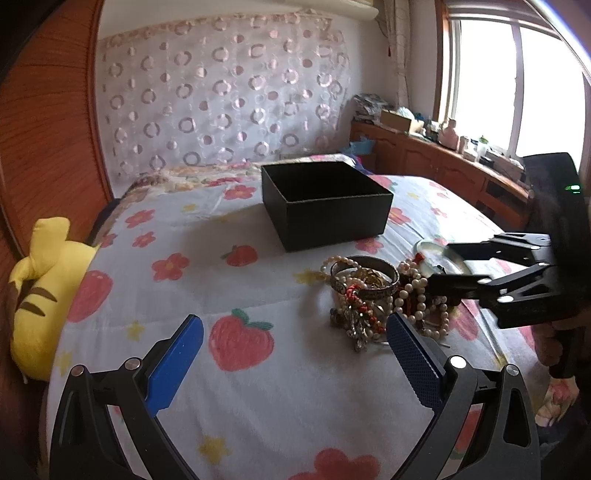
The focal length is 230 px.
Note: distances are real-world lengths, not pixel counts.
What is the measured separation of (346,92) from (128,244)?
7.586ft

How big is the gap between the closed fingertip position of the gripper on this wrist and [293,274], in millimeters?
83

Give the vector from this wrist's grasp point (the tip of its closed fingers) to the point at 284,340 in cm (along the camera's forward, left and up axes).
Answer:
(2.7, 0.7, -3.1)

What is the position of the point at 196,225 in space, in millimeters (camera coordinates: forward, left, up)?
(276, 128, 34)

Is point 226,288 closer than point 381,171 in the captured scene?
Yes

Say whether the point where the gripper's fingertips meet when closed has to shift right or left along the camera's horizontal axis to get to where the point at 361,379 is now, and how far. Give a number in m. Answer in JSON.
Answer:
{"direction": "right", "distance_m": 0.045}

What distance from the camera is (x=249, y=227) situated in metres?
0.274

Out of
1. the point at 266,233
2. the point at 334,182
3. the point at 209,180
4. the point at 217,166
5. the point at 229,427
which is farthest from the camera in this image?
the point at 217,166

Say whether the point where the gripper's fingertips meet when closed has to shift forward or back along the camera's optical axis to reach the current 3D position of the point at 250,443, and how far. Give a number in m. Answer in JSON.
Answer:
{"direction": "back", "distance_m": 0.034}

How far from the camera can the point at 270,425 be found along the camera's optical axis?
0.107 meters

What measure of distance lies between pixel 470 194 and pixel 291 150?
1607 mm

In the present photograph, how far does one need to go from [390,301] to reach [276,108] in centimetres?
207.5

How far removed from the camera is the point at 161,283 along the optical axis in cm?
19.5

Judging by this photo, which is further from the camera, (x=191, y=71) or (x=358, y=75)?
(x=358, y=75)

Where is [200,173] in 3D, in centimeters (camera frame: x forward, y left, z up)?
(117.0, 54.3, 44.4)

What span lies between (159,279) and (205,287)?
0.055 meters

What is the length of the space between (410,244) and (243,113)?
1959 mm

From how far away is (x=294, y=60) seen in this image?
148.4cm

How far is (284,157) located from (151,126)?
4.272 ft

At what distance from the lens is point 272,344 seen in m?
0.154

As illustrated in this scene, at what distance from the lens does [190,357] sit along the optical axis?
89mm

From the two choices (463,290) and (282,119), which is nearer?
(463,290)

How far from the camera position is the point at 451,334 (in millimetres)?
155

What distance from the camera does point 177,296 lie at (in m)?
0.183

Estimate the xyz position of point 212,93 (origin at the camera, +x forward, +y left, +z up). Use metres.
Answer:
(1.484, 0.698, 1.324)

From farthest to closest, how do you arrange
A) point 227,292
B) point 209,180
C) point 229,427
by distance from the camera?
point 209,180, point 227,292, point 229,427

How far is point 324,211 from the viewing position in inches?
8.50
